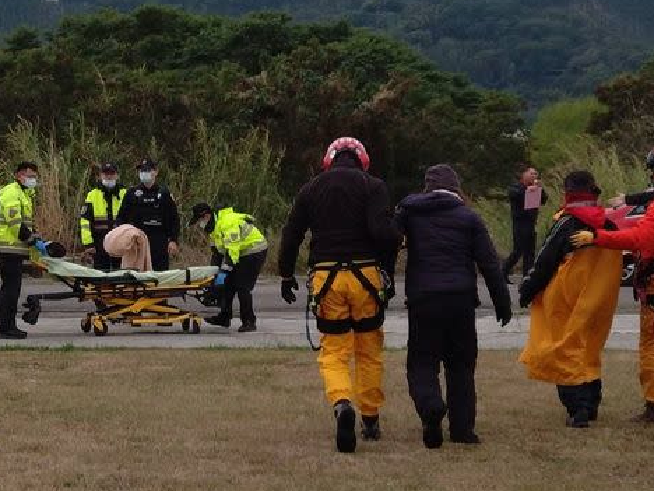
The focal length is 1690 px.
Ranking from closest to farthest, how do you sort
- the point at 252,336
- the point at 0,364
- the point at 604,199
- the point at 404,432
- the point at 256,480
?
1. the point at 256,480
2. the point at 404,432
3. the point at 0,364
4. the point at 252,336
5. the point at 604,199

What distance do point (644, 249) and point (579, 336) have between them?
660 millimetres

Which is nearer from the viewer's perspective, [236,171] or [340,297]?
[340,297]

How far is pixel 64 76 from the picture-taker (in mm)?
34481

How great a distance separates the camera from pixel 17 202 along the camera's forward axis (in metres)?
15.5

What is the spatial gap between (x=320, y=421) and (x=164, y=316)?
18.8 feet

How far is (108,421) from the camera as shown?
1041cm

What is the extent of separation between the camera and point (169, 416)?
419 inches

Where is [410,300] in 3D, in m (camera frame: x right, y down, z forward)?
(0.48, 0.32, 9.85)

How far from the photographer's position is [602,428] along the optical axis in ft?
33.6

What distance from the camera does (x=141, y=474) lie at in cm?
866

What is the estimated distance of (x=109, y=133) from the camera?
2792 centimetres

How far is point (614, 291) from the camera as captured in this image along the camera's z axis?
33.6ft

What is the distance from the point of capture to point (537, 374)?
10.3 metres

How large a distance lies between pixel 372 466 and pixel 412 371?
0.97 meters

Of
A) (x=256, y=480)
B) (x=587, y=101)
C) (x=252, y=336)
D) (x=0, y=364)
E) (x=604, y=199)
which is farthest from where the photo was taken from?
(x=587, y=101)

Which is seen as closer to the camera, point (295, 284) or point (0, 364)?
point (295, 284)

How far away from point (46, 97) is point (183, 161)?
6.24 meters

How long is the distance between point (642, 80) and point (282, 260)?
37.9 meters

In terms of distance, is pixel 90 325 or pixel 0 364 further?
pixel 90 325

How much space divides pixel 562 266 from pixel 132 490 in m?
3.28

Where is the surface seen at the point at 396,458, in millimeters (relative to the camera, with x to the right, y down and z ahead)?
(378, 1161, 9233)

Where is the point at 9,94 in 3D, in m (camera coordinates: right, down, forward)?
(-5.93, -2.82, 31.30)
